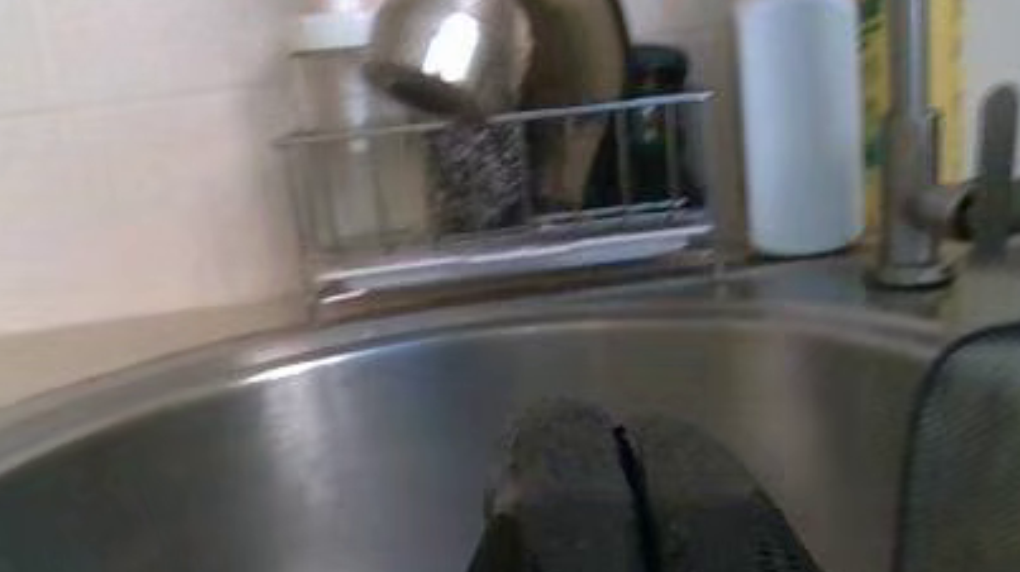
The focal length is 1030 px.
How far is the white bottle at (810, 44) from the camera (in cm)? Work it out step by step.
True span ≈ 5.3 cm
Edges: (738, 48), (857, 43)
Apparent span = √((857 - 738)² + (48 - 43)²) = 119 px
Distance = focal length × true span / apparent span = 1030 × 5.3 / 119 = 45.9 cm
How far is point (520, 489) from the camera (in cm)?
7.5
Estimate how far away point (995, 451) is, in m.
0.309
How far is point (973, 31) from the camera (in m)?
0.518
